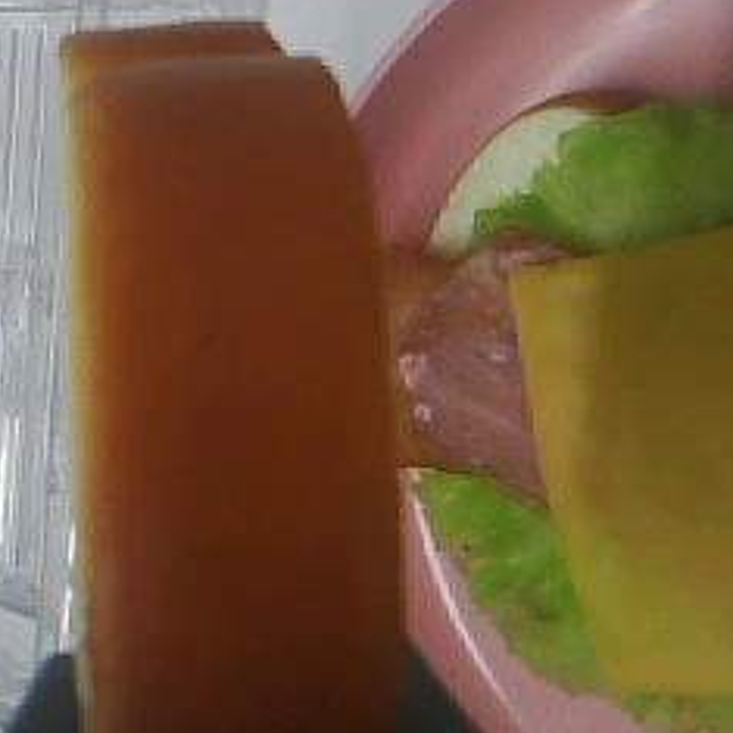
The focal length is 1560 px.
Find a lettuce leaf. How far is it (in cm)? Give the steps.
Location: (656, 173)
Edges: (661, 100), (689, 231)
Size in the image = sqrt((689 - 661)^2 + (231 - 100)^2) = 134 px
True size ≈ 2.5 cm
Distance from the camera = focal length * true size / size in the image = 1560 * 2.5 / 134 = 29.1 cm
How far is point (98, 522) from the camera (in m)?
0.087
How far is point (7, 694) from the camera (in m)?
0.389
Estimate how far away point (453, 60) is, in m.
0.314
